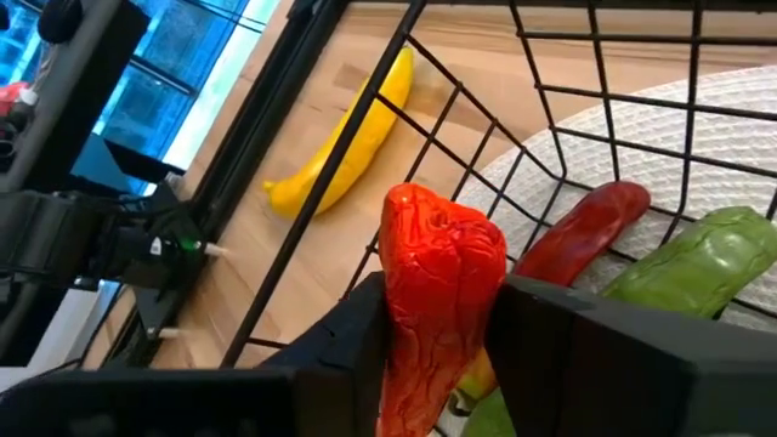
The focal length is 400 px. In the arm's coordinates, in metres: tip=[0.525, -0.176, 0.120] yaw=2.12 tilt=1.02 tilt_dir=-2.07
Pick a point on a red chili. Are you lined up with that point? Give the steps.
Red chili: pixel (441, 249)
Where the gripper would land if lowered vertically: (572, 343)
Gap right in the image ≈ 0.018 m (measured parallel to the ground, though from here the point appears left of the landing spot)
Gap up in the image ≈ -0.002 m
Image right, in the arm's axes = (cos(yaw), sin(yaw)) = (cos(2.12), sin(2.12)) = (-0.522, 0.853)
Image up, in the arm's axes = (-sin(yaw), cos(yaw)) = (-0.853, -0.522)
Move = gap right · image right + gap up · image up = 0.018 · (-0.522, 0.853) + (-0.002) · (-0.853, -0.522) = (-0.008, 0.016) m
Goal = tip + move = (0.525, -0.176) + (-0.008, 0.016) = (0.517, -0.160) m
Length of the move = √((-0.008)² + 0.016²) = 0.018 m
Lined up (within 0.02 m)? 0.018 < 0.02, so yes
